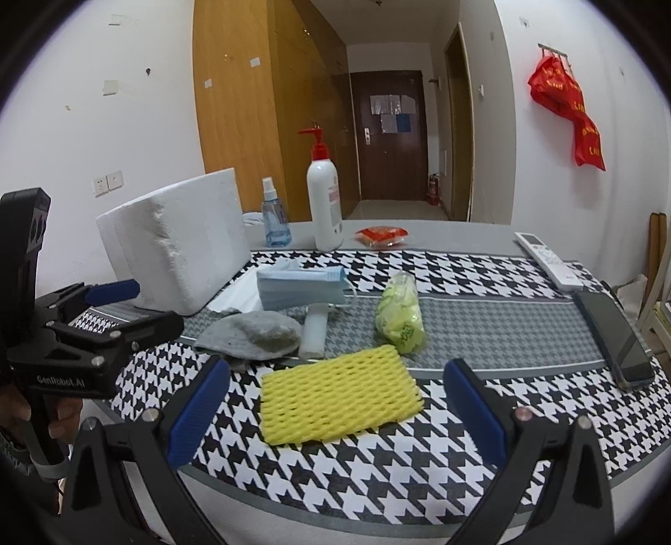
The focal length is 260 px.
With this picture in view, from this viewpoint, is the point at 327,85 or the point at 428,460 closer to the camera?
the point at 428,460

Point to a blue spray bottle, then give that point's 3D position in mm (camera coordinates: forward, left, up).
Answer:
(274,222), at (444, 109, 113)

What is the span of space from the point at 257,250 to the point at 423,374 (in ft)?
1.220

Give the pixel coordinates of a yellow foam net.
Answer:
[337, 398]

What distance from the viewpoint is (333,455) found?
0.142 metres

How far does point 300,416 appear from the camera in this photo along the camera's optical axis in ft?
0.517

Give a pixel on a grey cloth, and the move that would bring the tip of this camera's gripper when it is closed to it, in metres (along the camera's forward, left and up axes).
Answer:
(251, 333), offset (0.089, 0.076, -0.006)

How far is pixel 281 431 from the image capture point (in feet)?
0.489

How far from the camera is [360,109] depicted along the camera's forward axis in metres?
3.067

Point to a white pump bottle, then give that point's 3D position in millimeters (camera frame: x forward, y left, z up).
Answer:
(325, 205), at (377, 16, 121)

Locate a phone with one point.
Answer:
(612, 339)

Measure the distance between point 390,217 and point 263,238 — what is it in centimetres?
267.6

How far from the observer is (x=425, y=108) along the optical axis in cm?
283.7

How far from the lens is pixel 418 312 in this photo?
21.6 cm

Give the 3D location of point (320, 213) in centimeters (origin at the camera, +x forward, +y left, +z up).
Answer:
(38.2, 2.4, 11.0)

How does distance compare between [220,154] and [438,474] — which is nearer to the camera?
[438,474]

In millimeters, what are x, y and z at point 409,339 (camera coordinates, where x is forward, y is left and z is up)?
(204, -61, -45)

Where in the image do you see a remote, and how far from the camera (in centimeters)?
(547, 260), 29.0 centimeters

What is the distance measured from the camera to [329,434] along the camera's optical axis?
148 millimetres

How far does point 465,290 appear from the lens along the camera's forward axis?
0.938 ft

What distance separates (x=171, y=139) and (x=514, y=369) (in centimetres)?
173.8

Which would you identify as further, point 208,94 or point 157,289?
point 208,94

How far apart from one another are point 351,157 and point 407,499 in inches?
139.69
